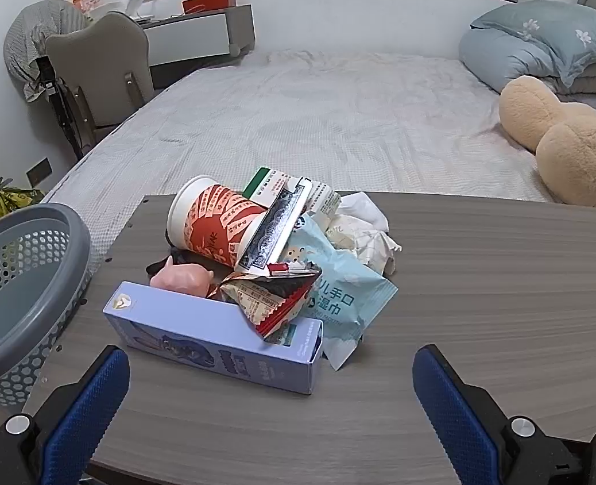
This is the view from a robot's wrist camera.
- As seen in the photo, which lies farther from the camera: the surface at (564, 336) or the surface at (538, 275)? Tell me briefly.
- The surface at (538, 275) lies farther out.
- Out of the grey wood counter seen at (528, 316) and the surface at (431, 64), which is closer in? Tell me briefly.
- Looks like the grey wood counter seen at (528, 316).
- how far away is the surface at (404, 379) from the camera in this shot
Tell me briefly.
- Looks like 219 millimeters.
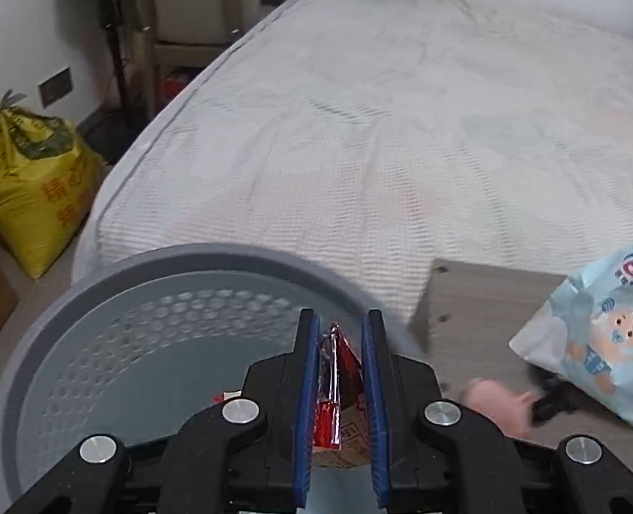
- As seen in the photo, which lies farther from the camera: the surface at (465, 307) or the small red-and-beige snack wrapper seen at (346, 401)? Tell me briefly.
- The surface at (465, 307) lies farther out.
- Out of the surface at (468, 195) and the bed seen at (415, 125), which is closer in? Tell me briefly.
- Looks like the surface at (468, 195).
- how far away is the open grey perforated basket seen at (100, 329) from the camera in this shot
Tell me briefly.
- Looks like 303 millimeters.
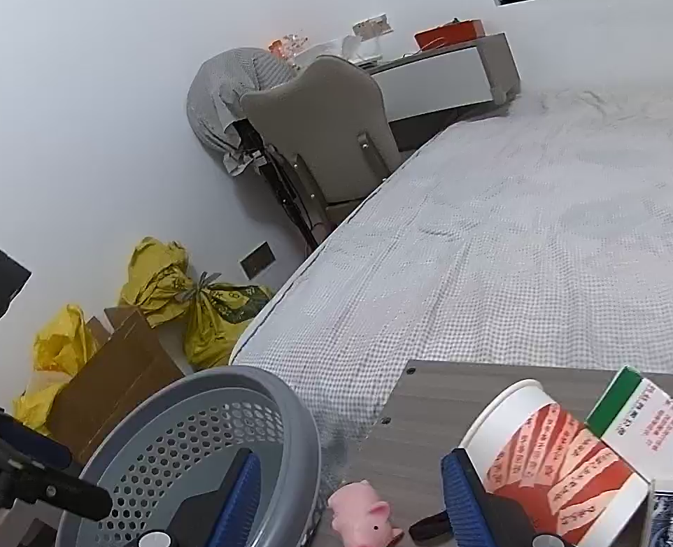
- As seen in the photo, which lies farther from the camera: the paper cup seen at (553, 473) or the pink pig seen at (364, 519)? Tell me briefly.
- The pink pig lies farther out.
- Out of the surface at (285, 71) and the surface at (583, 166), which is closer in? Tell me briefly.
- Looks like the surface at (583, 166).
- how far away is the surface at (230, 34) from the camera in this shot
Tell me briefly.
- Looks like 1647 millimeters.
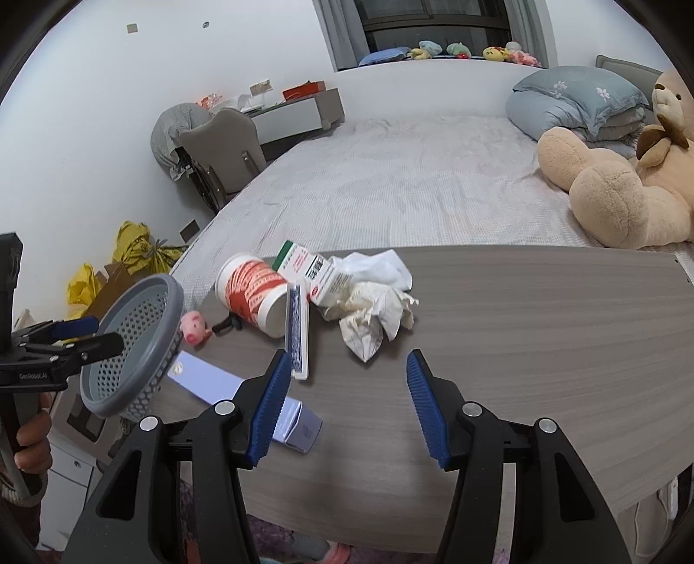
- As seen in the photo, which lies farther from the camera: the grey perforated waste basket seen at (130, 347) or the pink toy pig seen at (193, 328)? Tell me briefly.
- The grey perforated waste basket lies farther out.
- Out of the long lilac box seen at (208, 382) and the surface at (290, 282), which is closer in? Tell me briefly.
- Looks like the long lilac box seen at (208, 382).
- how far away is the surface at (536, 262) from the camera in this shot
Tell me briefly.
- Looks like 252 millimeters.
